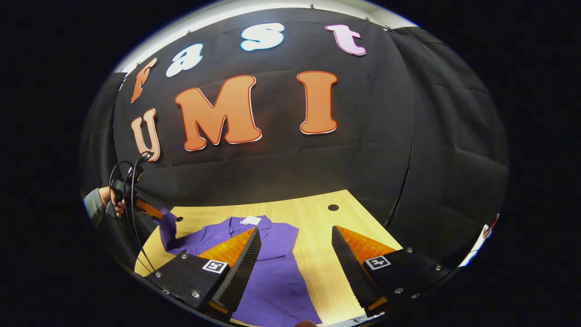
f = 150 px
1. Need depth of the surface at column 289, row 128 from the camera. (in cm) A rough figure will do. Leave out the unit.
55
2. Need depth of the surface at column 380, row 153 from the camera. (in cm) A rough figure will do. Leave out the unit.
65
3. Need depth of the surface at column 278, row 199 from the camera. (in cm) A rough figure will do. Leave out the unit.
75
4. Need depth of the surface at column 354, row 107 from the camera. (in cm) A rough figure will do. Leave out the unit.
53
